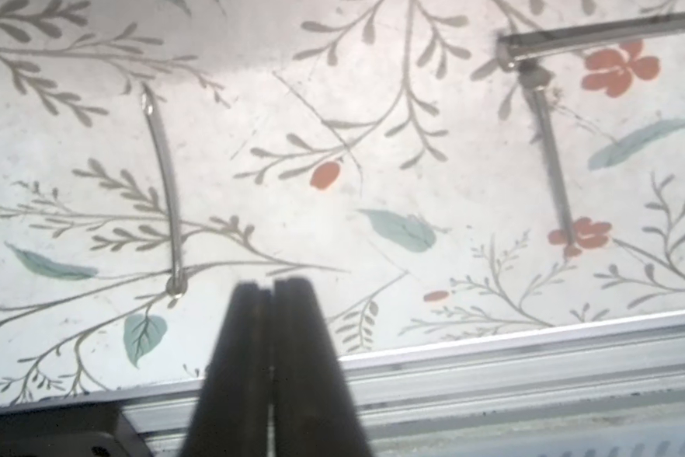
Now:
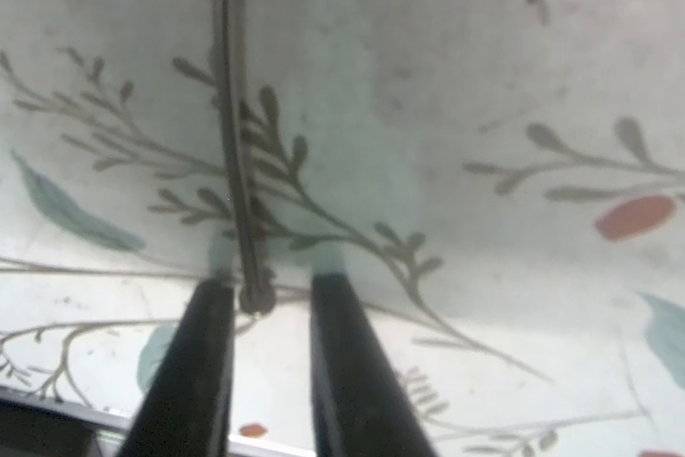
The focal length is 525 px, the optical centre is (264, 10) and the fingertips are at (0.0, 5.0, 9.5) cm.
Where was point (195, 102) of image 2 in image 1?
[91, 187]
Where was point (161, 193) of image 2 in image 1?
[94, 239]
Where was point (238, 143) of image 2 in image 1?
[122, 200]
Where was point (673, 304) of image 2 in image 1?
[374, 210]
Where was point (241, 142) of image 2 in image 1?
[123, 199]
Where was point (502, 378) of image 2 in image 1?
[324, 279]
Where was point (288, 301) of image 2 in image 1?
[189, 276]
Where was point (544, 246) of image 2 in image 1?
[295, 202]
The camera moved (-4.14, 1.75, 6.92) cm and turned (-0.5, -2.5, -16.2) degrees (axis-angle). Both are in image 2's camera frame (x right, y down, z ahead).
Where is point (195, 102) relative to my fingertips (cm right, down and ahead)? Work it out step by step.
Match in image 1: (91, 187)
Lens distortion: small
With the camera's turn undone = (91, 187) rotated by (0.5, 2.5, 16.2) degrees = (75, 128)
Disparity in x = 75 - 195 = -120 px
Pixels from centre = 75 - 264 = -189 px
Depth = (focal length × move right - pixels from centre × move ahead) / disparity = (525 × (-4.14) - (-189) × 6.92) / (-120) = (-2173.5 - (-1307.88)) / (-120) = -865.62 / (-120) = 7.2 cm
Right of the camera = (x - centre x) × depth / focal length = (195 - 264) × 7.2 / 525 = -0.9 cm
Down from the camera = (y - centre y) × depth / focal length = (102 - 10) × 7.2 / 525 = 1.3 cm
Offset = (right, down, depth) - fingertips = (-0.9, 1.3, 7.2) - (0.0, 5.0, 9.5) = (-0.9, -3.7, -2.3) cm
Would closing now pinch that exact spot? no
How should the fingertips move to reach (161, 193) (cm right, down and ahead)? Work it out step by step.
Match in image 1: (94, 239)
Lens distortion: small
With the camera's turn undone = (94, 239) rotated by (0.5, 2.5, 16.2) degrees = (64, 178)
Disparity in x = 64 - 161 = -97 px
Pixels from centre = 64 - 264 = -200 px
Depth = (focal length × move right - pixels from centre × move ahead) / disparity = (525 × (-4.14) - (-200) × 6.92) / (-97) = (-2173.5 - (-1384)) / (-97) = -789.5 / (-97) = 8.1 cm
Right of the camera = (x - centre x) × depth / focal length = (161 - 264) × 8.1 / 525 = -1.6 cm
Down from the camera = (y - centre y) × depth / focal length = (193 - 10) × 8.1 / 525 = 2.8 cm
Offset = (right, down, depth) - fingertips = (-1.6, 2.8, 8.1) - (0.0, 5.0, 9.5) = (-1.6, -2.2, -1.4) cm
Would closing now pinch that exact spot? no
